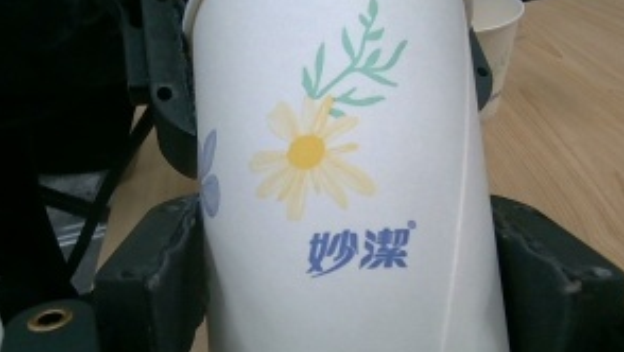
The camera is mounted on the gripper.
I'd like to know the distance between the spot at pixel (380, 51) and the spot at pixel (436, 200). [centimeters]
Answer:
2.6
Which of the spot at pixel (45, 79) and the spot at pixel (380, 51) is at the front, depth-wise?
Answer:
spot at pixel (380, 51)
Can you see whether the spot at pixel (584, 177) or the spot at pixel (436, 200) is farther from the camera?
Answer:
spot at pixel (584, 177)
